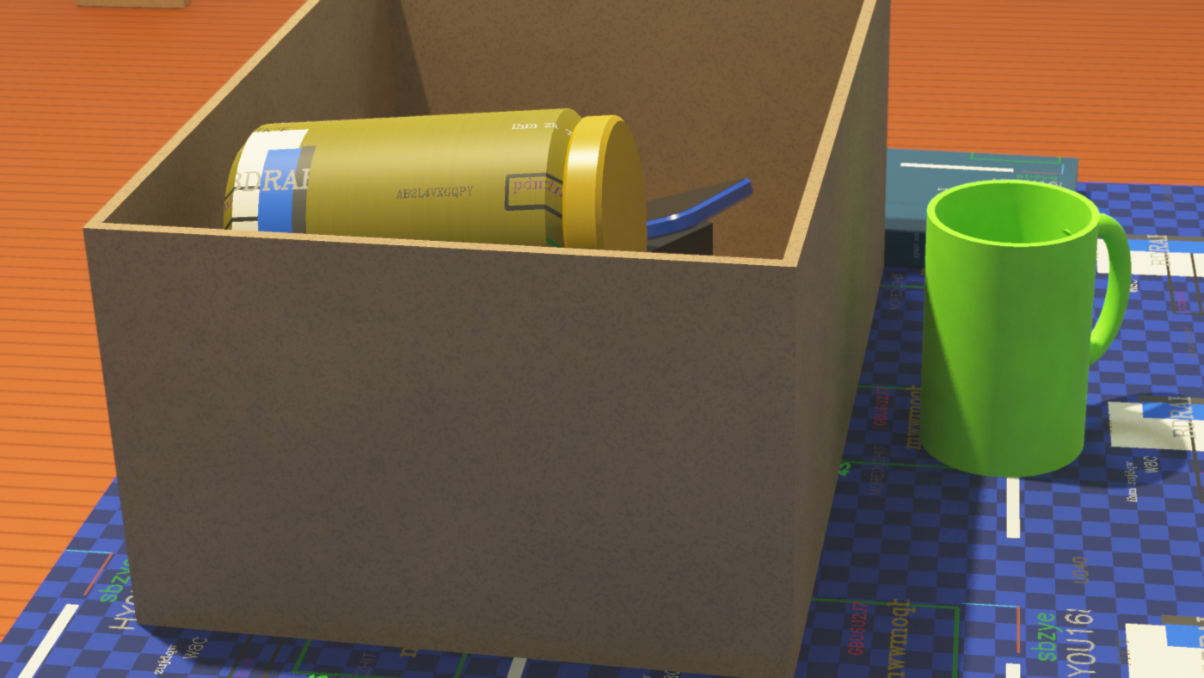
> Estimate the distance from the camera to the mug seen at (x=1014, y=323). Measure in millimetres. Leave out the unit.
976
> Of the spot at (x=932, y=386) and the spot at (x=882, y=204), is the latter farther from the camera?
Yep.
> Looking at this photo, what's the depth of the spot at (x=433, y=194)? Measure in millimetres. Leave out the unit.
863
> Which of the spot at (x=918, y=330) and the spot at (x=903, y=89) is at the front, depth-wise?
spot at (x=918, y=330)
